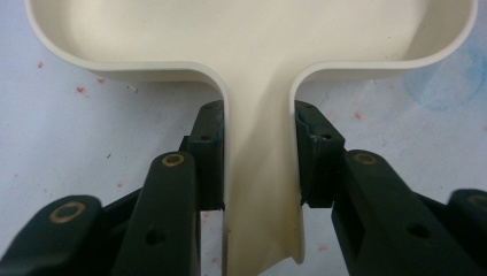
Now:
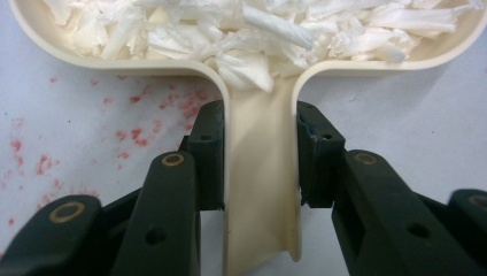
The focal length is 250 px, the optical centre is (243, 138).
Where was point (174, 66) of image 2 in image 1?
moved
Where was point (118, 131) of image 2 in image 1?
hidden
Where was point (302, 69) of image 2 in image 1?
moved
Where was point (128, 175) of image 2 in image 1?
hidden
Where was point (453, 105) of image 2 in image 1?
[459, 160]
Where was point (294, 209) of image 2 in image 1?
on the gripper
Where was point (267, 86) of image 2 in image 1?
moved
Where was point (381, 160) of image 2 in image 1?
on the gripper
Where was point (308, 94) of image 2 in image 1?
hidden
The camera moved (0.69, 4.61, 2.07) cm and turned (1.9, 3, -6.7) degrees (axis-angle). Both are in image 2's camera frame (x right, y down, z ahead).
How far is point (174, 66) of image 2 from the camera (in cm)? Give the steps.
Match in image 1: it moved, so can't triangulate
Depth ~ 8.3 cm
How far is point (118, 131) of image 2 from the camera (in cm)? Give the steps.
Match in image 1: hidden, so can't triangulate
Depth ~ 11.3 cm
